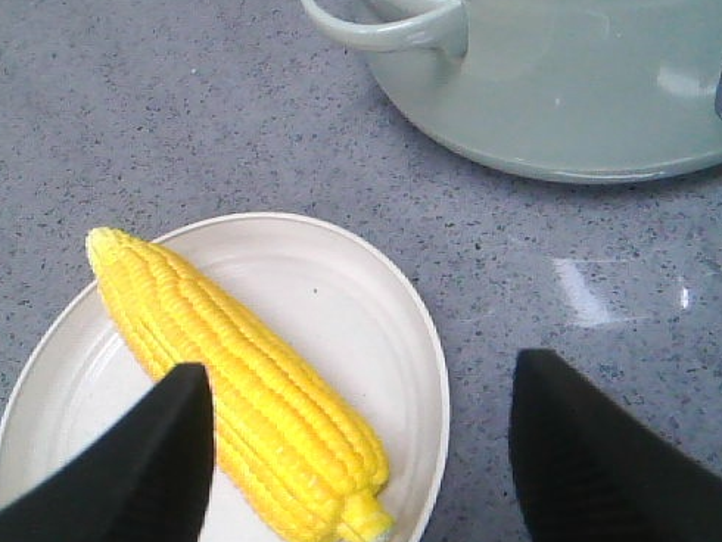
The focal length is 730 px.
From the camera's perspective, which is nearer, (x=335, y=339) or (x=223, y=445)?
(x=223, y=445)

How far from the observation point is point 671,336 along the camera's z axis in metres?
0.30

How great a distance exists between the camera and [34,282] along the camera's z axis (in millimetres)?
400

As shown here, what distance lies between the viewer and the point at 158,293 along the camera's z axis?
0.31 meters

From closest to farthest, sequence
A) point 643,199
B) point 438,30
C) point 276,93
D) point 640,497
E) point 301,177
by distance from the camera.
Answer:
point 640,497 → point 438,30 → point 643,199 → point 301,177 → point 276,93

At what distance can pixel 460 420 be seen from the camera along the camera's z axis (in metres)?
0.30

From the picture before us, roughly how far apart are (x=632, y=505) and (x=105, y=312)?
0.31 meters

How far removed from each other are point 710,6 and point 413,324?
0.539 feet

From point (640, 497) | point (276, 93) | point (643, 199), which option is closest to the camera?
point (640, 497)

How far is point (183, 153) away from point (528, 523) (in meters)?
0.35

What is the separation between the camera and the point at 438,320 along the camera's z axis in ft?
1.07

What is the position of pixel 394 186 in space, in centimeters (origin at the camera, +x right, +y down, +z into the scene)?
(1.7, -4.3, 37.0)

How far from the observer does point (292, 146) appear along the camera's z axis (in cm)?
40.2

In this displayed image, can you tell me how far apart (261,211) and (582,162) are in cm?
16.7

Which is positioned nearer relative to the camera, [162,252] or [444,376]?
[444,376]

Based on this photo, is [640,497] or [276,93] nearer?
[640,497]

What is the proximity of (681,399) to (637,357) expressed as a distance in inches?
0.88

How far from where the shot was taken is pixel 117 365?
34.4 centimetres

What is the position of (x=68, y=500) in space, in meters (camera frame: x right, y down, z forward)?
(-0.031, 0.024, 0.079)

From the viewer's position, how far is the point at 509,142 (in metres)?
0.32

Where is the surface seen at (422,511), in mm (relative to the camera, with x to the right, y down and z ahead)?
(21, 84, 259)

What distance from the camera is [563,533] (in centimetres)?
9.9

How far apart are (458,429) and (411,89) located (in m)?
0.15
